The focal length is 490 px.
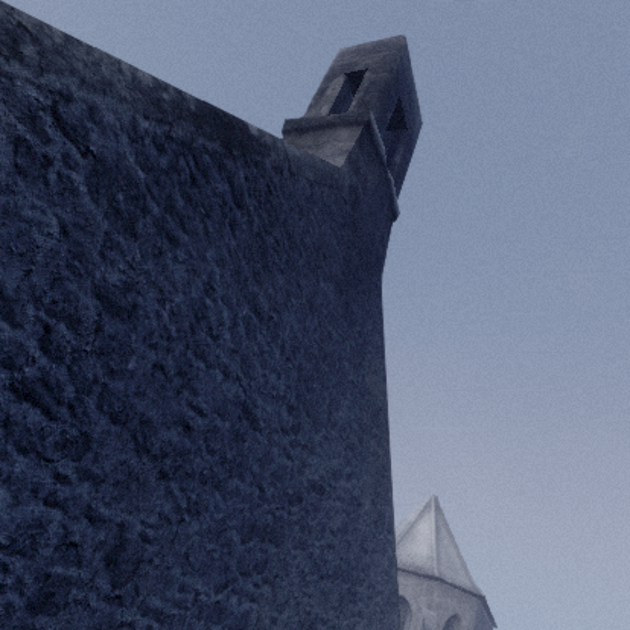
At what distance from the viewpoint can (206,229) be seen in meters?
3.59

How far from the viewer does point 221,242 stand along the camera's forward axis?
3.77 m

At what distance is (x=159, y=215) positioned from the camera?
10.3ft

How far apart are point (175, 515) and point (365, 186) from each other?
15.7ft

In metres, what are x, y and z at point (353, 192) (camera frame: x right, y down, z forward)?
(0.48, -1.54, 6.27)

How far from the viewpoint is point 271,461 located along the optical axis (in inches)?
188

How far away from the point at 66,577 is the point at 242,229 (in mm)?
2697

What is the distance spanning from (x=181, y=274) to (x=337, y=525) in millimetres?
4194

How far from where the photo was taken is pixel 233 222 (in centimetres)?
390

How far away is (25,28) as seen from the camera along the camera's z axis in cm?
235

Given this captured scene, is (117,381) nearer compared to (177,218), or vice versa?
(117,381)

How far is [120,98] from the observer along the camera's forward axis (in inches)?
110

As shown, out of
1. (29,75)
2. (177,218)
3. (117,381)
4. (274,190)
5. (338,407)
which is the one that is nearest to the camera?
(29,75)

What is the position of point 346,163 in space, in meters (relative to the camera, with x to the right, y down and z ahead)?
(0.38, -1.88, 6.19)

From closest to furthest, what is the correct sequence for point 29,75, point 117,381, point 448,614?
1. point 29,75
2. point 117,381
3. point 448,614

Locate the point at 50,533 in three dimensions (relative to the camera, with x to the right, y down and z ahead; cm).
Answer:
(-142, 117, 254)

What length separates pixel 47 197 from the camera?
95.5 inches

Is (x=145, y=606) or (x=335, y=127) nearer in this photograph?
(x=145, y=606)

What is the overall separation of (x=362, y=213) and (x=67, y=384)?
4.77 m

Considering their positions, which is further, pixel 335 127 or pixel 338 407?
pixel 335 127

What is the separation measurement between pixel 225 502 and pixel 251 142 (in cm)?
305

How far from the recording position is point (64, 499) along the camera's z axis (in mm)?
2605

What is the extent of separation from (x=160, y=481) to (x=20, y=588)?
3.39 ft
